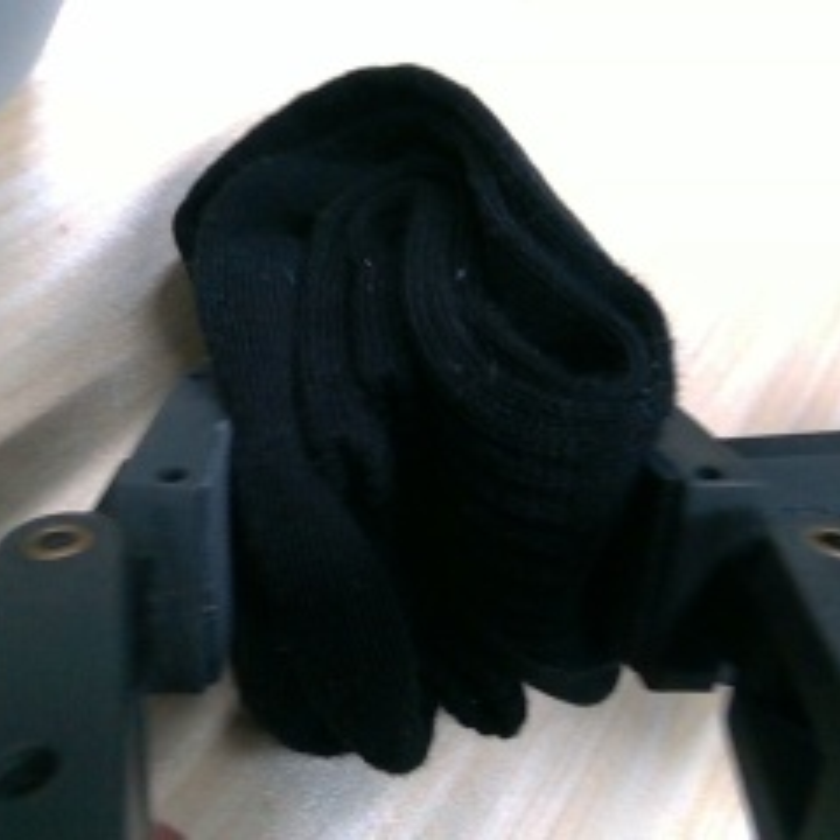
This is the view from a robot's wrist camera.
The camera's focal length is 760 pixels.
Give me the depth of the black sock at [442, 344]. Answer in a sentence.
The estimated depth of the black sock at [442, 344] from the camera is 3 inches.
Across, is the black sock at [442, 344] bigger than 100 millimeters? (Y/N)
N.
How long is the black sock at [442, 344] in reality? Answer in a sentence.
Judging from the image, the black sock at [442, 344] is about 3 inches long.
